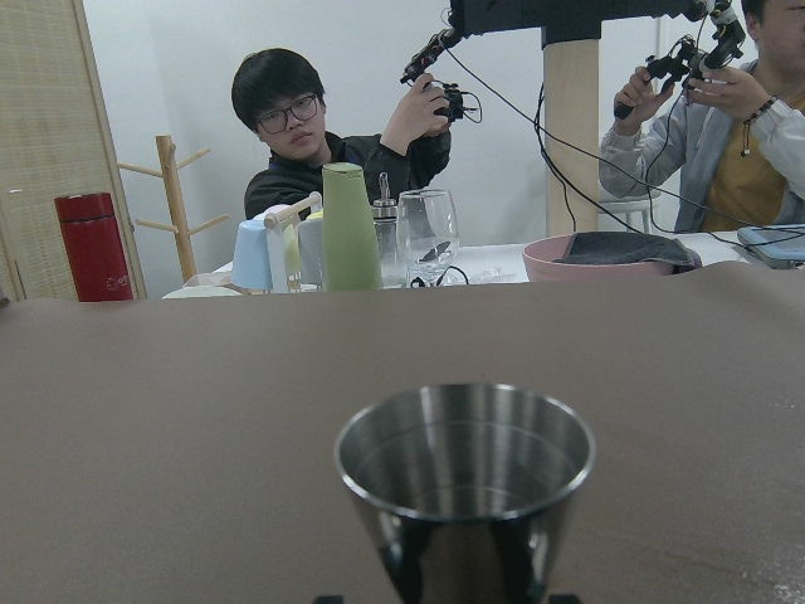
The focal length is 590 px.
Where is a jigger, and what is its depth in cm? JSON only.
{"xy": [462, 475], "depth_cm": 13.1}
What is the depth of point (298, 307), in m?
0.601
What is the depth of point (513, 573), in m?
0.102
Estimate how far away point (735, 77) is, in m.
1.143
